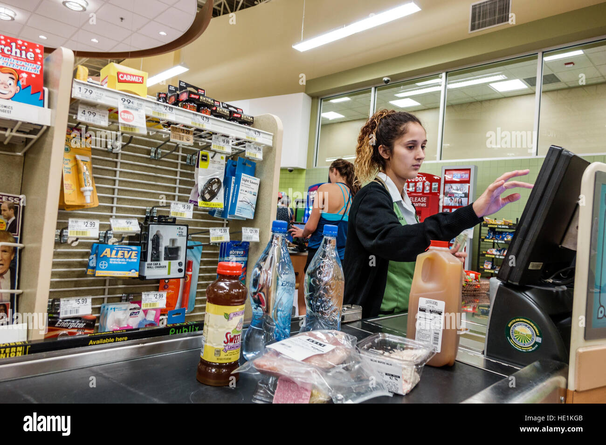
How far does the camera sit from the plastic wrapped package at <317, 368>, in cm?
Maybe 67.8 cm.
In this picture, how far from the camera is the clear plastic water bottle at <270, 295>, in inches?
The depth is 36.3 in.
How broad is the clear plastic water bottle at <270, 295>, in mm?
86 mm wide.
